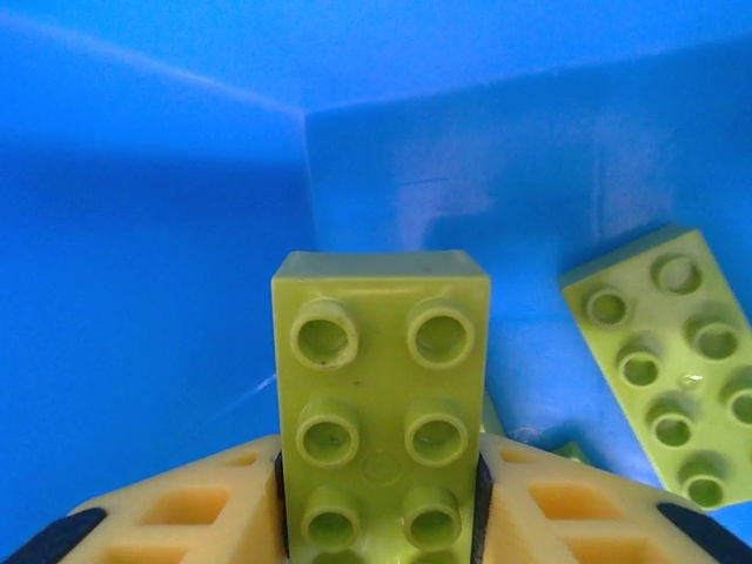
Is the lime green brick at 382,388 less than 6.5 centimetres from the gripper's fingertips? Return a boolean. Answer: true
